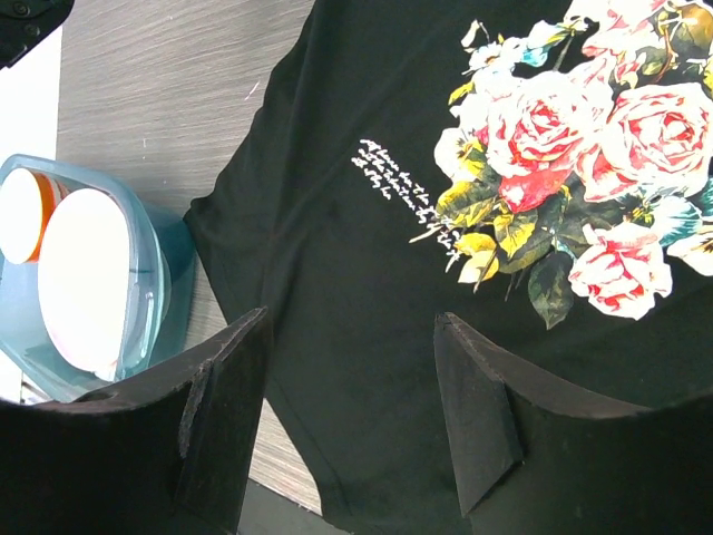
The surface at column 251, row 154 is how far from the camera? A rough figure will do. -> Approximately 0.41 meters.
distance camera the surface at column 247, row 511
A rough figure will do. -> Approximately 0.42 meters.
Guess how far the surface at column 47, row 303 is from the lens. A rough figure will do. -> Approximately 0.52 meters.
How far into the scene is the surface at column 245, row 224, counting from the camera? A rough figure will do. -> Approximately 0.41 meters.
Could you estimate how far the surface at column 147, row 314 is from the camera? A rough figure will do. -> Approximately 0.39 meters.
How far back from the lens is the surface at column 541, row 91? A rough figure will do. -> Approximately 0.27 meters.
